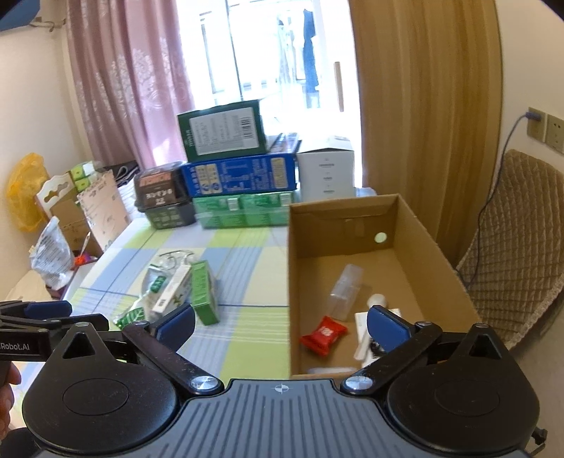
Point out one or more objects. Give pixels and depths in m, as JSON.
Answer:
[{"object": "red packet", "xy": [322, 334], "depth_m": 0.365}]

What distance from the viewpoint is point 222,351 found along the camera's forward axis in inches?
15.56

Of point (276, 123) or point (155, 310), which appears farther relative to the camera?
point (276, 123)

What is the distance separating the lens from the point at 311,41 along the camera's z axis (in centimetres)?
154.0

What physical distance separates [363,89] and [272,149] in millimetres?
312

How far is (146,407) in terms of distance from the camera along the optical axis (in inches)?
1.76

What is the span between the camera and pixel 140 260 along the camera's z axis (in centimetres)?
62.6

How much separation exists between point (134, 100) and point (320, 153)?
1.476 m

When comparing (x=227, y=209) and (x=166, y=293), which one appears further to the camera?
(x=227, y=209)

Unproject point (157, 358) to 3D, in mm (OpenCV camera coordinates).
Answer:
(-34, 32, 65)

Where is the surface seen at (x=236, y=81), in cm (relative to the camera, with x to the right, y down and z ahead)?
(-25.8, -103.9, 145.2)

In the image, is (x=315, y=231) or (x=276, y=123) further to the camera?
(x=276, y=123)

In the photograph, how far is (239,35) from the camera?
1.381 metres

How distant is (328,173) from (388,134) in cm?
26.3

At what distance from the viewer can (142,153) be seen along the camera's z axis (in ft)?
4.970

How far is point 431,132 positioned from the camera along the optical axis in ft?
2.053

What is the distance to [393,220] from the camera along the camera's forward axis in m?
0.481

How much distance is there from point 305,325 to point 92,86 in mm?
2065
